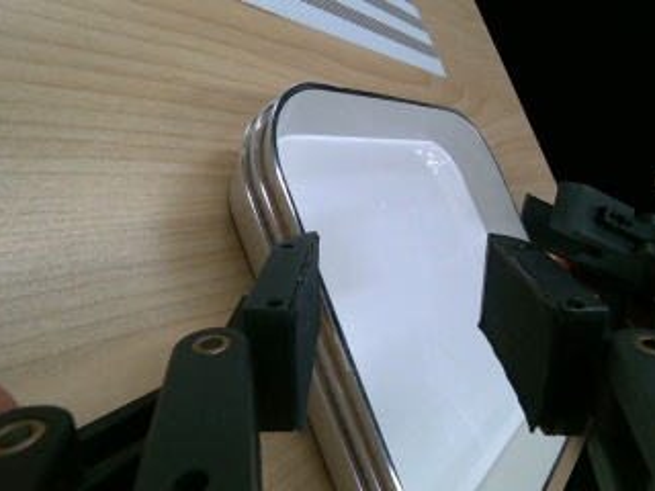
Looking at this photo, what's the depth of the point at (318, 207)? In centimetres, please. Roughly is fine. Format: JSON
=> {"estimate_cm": 17}
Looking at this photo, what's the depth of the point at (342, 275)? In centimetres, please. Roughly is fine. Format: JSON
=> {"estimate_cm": 16}
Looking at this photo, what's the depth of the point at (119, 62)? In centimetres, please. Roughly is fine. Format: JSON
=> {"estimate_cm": 13}
